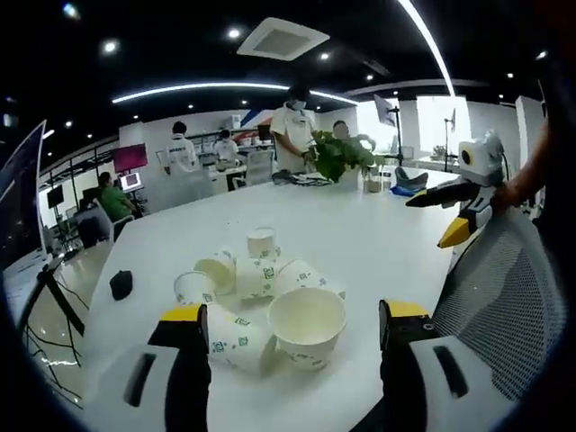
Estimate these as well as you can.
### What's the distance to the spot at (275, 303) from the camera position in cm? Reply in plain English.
From the lens, the spot at (275, 303) is about 17.3 centimetres away.

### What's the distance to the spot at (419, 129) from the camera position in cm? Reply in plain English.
From the lens, the spot at (419, 129) is about 406.8 centimetres away.

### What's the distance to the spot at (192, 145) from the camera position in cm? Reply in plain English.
From the lens, the spot at (192, 145) is about 211.8 centimetres away.

